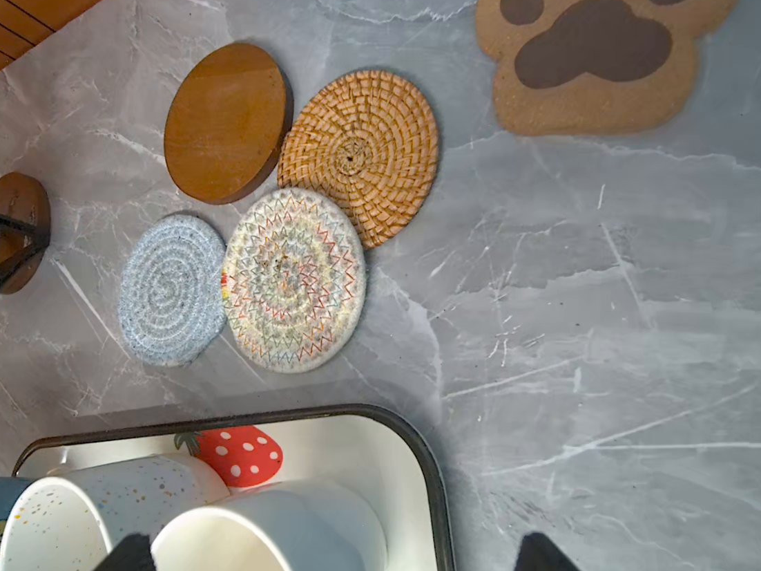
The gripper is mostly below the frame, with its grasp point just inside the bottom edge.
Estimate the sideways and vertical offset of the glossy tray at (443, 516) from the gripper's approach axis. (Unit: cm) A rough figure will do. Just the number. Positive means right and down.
(5, 10)

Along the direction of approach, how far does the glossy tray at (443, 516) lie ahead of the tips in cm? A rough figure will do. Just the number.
9

